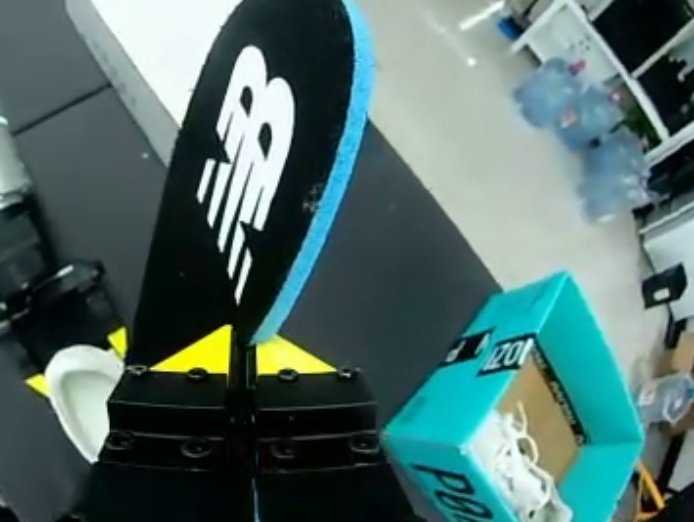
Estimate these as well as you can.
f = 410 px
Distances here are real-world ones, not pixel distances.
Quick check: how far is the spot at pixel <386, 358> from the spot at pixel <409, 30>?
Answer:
78.6 in.
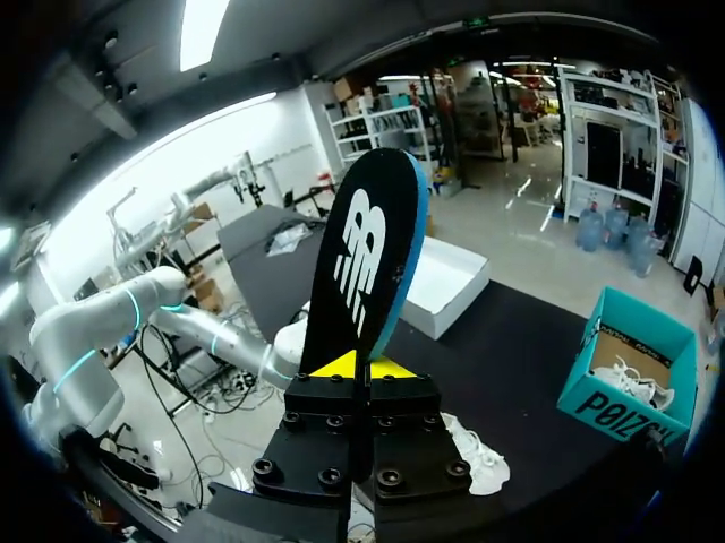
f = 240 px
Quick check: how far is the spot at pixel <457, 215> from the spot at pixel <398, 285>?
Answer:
119.0 in.
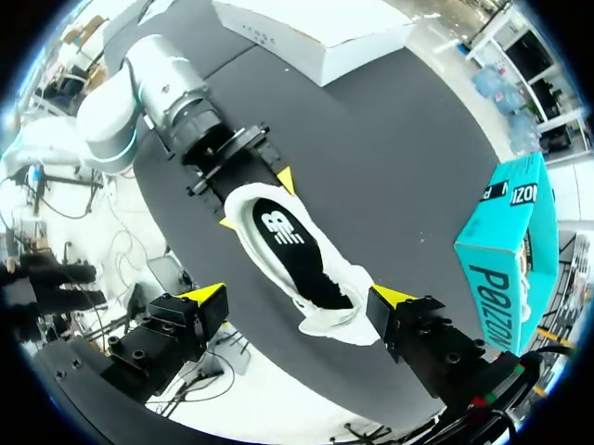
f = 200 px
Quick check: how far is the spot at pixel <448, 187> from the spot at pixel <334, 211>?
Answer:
9.3 in.
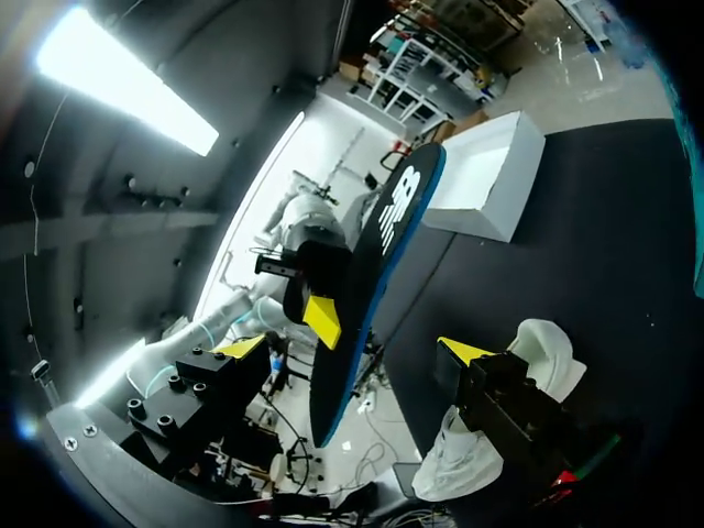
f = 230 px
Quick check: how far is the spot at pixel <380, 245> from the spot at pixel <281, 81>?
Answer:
218.1 in.
